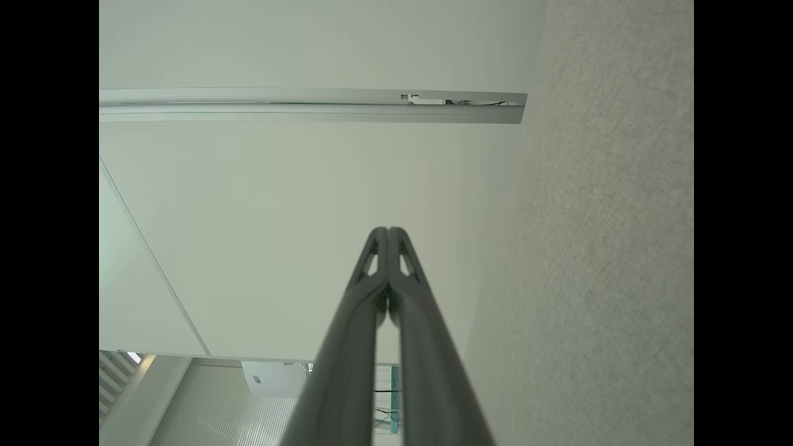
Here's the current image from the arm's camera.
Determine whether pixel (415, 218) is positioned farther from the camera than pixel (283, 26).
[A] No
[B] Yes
[B] Yes

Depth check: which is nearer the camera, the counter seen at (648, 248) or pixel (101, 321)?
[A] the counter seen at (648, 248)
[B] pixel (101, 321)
[A] the counter seen at (648, 248)

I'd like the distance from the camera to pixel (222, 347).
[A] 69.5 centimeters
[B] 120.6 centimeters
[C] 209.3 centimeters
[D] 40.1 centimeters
[B] 120.6 centimeters

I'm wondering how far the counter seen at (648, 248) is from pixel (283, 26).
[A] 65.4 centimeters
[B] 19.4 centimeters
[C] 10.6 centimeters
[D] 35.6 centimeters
[A] 65.4 centimeters

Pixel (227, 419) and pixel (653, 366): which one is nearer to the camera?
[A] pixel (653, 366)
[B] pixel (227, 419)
[A] pixel (653, 366)

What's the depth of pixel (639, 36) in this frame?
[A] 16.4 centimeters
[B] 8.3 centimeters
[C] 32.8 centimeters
[A] 16.4 centimeters

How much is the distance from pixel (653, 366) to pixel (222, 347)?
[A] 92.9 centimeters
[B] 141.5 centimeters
[B] 141.5 centimeters

